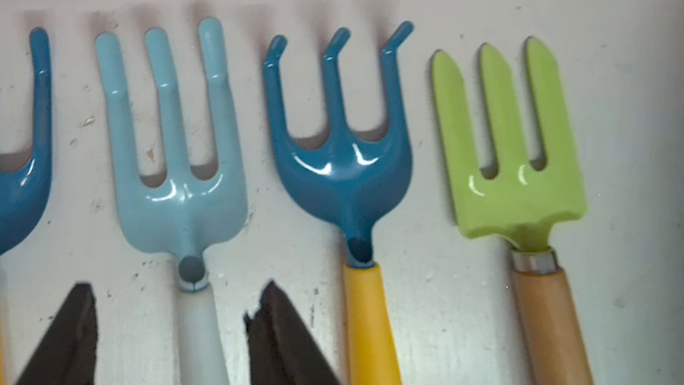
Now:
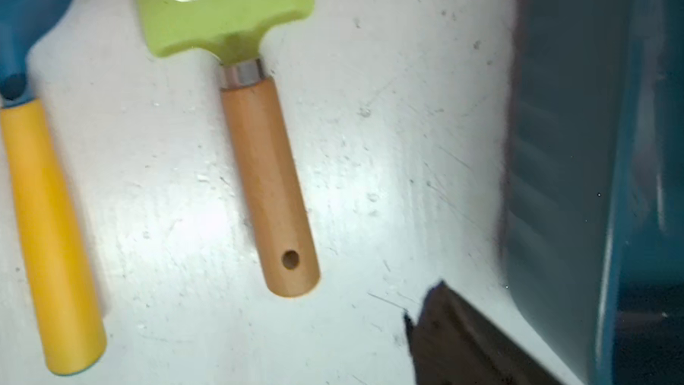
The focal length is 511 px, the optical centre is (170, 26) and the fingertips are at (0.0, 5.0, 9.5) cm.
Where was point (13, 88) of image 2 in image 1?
[361, 252]
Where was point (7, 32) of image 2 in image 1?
[350, 203]
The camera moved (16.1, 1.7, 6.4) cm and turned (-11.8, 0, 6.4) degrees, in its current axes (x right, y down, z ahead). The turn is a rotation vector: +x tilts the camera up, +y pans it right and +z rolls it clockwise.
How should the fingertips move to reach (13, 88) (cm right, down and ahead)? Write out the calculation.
Match in image 1: (361, 252)
Lens distortion: small
Corrected for the turn = (361, 252) rotated by (11.8, 0, -6.4) degrees = (366, 115)
Parallax in x = 366 - 13 = 353 px
Pixels from centre = 366 - 170 = 196 px
Depth = (focal length * move right - pixels from centre * move ahead) / parallax = (511 * 16.1 - 196 * 6.4) / 353 = (8227.1 - 1254.4) / 353 = 6972.7 / 353 = 19.8 cm
Right of the camera = (x - centre x) * depth / focal length = (13 - 170) * 19.8 / 511 = -6.1 cm
Down from the camera = (y - centre y) * depth / focal length = (88 - 26) * 19.8 / 511 = 2.4 cm
From the fingertips = (right, down, depth) - fingertips = (-6.1, 2.4, 19.8) - (0.0, 5.0, 9.5) = (-6.1, -2.6, 10.3) cm
Would closing now pinch that exact spot? no
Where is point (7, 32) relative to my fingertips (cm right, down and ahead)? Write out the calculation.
Match in image 1: (350, 203)
Lens distortion: small
Corrected for the turn = (350, 203) rotated by (11.8, 0, -6.4) degrees = (354, 72)
Parallax in x = 354 - 7 = 347 px
Pixels from centre = 354 - 170 = 184 px
Depth = (focal length * move right - pixels from centre * move ahead) / parallax = (511 * 16.1 - 184 * 6.4) / 347 = (8227.1 - 1177.6) / 347 = 7049.5 / 347 = 20.3 cm
Right of the camera = (x - centre x) * depth / focal length = (7 - 170) * 20.3 / 511 = -6.5 cm
Down from the camera = (y - centre y) * depth / focal length = (32 - 26) * 20.3 / 511 = 0.2 cm
From the fingertips = (right, down, depth) - fingertips = (-6.5, 0.2, 20.3) - (0.0, 5.0, 9.5) = (-6.5, -4.8, 10.8) cm
Would closing now pinch that exact spot? no
